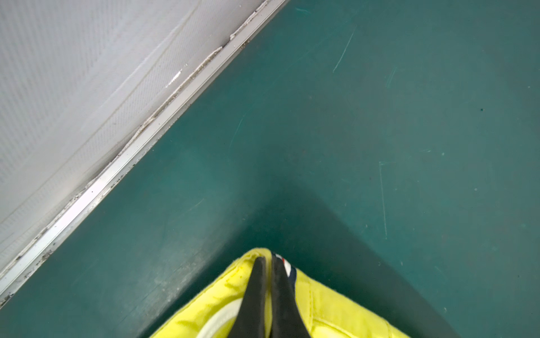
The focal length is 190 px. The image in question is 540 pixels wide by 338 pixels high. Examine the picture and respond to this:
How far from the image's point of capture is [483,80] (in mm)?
139

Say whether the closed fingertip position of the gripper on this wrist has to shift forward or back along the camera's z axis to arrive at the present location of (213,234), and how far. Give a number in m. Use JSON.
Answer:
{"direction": "forward", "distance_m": 0.039}

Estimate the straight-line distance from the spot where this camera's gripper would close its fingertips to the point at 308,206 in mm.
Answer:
55

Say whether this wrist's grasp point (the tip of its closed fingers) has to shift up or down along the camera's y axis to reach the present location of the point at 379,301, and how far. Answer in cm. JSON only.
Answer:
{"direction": "down", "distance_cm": 4.2}

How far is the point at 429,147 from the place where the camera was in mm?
137

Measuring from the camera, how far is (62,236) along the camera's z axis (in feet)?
0.433

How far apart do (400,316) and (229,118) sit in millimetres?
182

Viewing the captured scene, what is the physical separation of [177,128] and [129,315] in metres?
0.127

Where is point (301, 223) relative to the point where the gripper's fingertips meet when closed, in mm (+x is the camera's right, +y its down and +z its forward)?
(24, -11, 40)

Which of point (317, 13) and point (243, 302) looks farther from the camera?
point (317, 13)

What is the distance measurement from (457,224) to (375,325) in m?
0.099

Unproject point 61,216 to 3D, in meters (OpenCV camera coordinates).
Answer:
(-0.147, 0.035, 0.134)

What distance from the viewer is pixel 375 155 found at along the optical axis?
0.137 m

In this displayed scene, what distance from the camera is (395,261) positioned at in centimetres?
13.6

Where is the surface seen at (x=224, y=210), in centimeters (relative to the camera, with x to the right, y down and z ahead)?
(-3.0, 3.1, 13.5)

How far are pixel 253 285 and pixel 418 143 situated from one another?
0.144 m

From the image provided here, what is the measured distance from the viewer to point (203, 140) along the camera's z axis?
13.5cm

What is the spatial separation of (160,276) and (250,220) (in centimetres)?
7.3

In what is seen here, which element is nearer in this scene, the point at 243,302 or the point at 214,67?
the point at 243,302

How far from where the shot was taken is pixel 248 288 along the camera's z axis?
74mm

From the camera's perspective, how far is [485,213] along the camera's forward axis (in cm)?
13.8

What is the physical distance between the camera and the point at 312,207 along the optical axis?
0.446 feet

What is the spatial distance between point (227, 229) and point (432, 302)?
15.7cm

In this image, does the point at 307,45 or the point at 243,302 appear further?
the point at 307,45

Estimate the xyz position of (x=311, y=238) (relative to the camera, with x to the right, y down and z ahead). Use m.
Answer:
(0.032, 0.050, 0.136)
